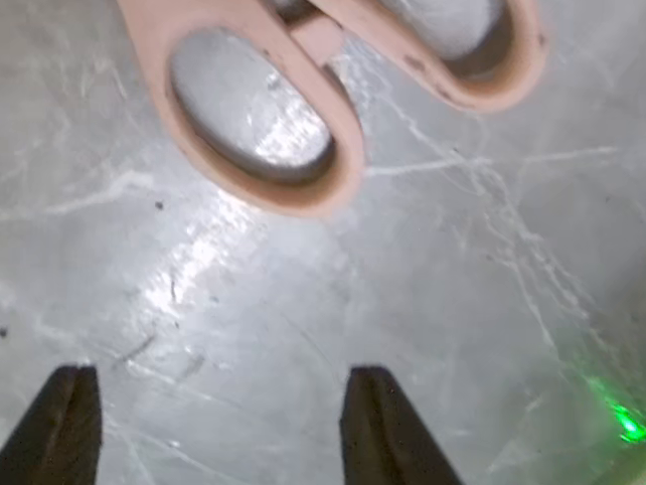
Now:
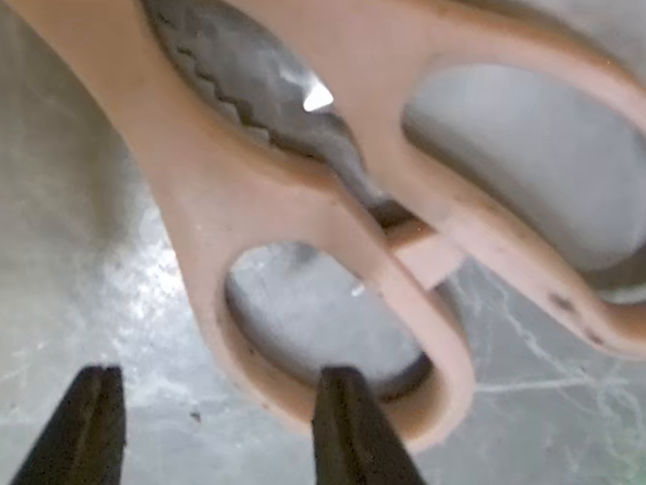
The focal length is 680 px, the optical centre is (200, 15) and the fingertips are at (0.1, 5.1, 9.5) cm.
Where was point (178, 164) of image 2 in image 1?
out of view
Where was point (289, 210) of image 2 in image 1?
out of view
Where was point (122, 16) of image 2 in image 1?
out of view
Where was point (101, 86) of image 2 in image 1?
out of view
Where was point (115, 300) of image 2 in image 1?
[91, 99]
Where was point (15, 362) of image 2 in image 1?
[17, 161]
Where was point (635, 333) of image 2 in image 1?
[474, 90]
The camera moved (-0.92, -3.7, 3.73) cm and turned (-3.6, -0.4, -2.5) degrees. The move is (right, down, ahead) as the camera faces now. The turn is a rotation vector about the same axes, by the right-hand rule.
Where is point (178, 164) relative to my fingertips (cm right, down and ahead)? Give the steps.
Same point in image 1: out of view, so can't triangulate
Depth ≈ 9.4 cm
Right of the camera ≈ -0.3 cm
Down from the camera ≈ 1.9 cm
From the fingertips = (right, down, depth) - fingertips = (-0.3, 1.9, 9.4) - (0.1, 5.1, 9.5) = (-0.4, -3.2, -0.1) cm
Would the fingertips close on that exact spot? no
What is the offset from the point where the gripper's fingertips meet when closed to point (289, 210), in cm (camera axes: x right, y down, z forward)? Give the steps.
Same point in image 1: out of view, so can't triangulate
Depth ≈ 9.8 cm
Right of the camera ≈ 1.3 cm
Down from the camera ≈ 2.6 cm
From the fingertips = (right, down, depth) - fingertips = (1.3, 2.6, 9.8) - (0.1, 5.1, 9.5) = (1.2, -2.5, 0.3) cm
Would the fingertips close on that exact spot? no
